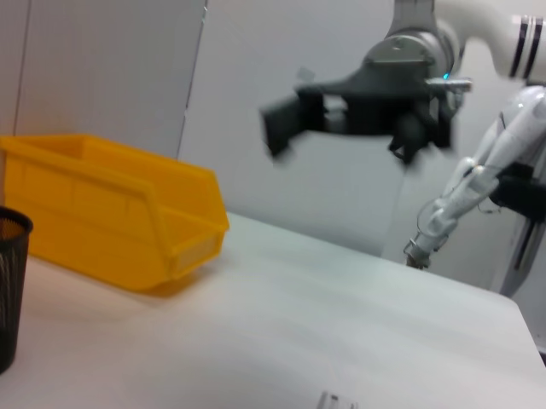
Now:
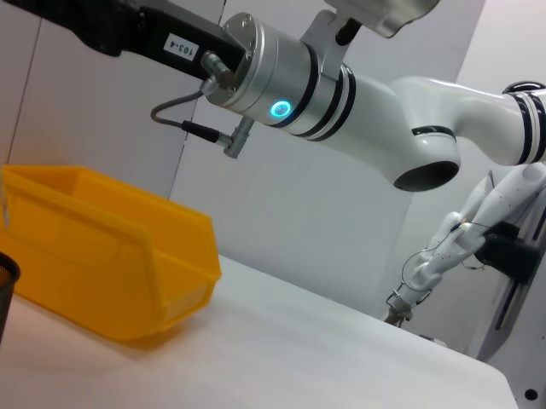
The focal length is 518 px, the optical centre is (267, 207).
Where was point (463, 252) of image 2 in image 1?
[477, 196]
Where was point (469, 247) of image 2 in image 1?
[483, 190]
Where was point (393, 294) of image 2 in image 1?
[410, 243]
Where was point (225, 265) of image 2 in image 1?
[236, 221]
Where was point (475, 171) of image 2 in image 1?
[485, 117]
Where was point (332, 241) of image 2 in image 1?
[338, 190]
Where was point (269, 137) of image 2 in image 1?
[268, 92]
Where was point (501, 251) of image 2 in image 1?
[515, 192]
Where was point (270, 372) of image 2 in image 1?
[282, 312]
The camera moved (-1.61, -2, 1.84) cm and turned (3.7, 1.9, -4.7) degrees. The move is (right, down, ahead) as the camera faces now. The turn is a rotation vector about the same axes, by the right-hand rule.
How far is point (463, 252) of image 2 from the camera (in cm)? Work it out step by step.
In image 1: (477, 196)
Lens distortion: small
Without the rotation = (477, 196) rotated by (-3.7, -1.9, 4.7) degrees = (456, 246)
Shift in x = 456 - 463 = -7 px, too small to triangulate
Depth ≈ 185.9 cm
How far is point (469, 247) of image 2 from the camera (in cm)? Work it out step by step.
In image 1: (483, 190)
Lens distortion: small
Without the rotation = (483, 190) rotated by (-3.7, -1.9, 4.7) degrees = (463, 240)
Shift in y = 240 - 247 = -7 px, too small to triangulate
Depth ≈ 184.9 cm
